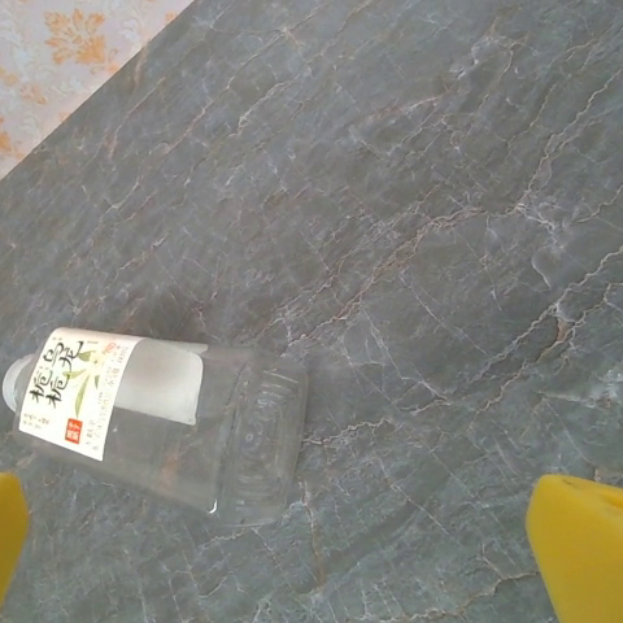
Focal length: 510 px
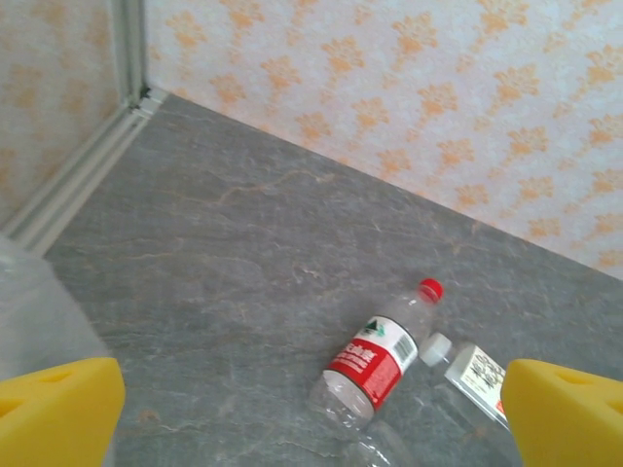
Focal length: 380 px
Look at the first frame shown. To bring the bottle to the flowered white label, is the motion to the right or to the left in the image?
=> Left
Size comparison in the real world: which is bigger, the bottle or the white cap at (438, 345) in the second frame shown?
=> The bottle
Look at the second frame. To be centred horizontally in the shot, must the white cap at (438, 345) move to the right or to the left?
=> Left
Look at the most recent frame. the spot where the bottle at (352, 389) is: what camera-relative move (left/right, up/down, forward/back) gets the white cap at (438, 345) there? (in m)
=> Left by 0.112 m, down by 0.023 m and back by 0.074 m
